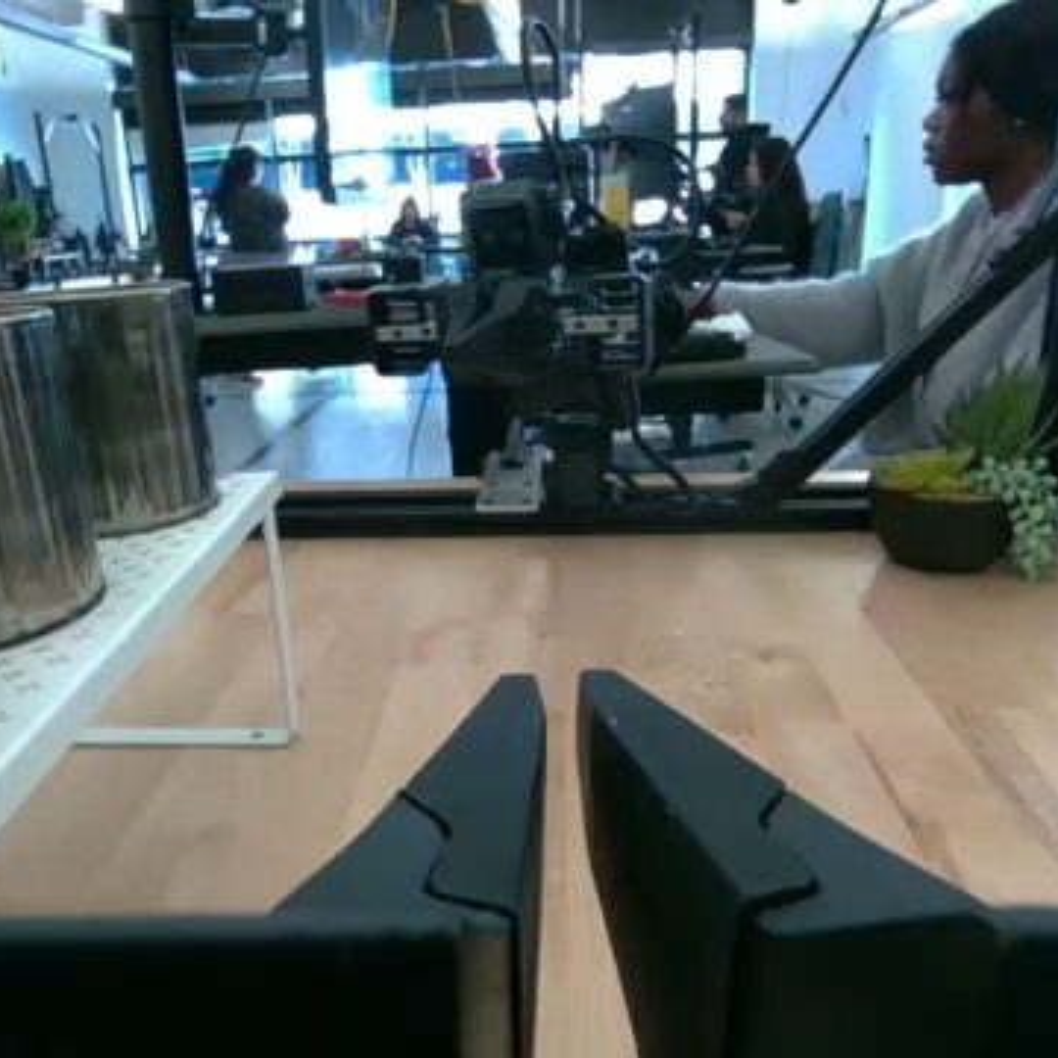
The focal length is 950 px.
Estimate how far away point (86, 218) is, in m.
4.63
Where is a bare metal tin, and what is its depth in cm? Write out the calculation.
Position in the image: (130, 333)
Edges: (91, 289), (125, 533)
Size in the image = sqrt((125 - 91)^2 + (533 - 289)^2) = 246 px
Physical size: about 8.9 cm
Distance from the camera = focal length * physical size / size in the image = 950 * 8.9 / 246 = 34.4 cm
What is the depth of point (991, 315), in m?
0.74
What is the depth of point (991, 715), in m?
0.47
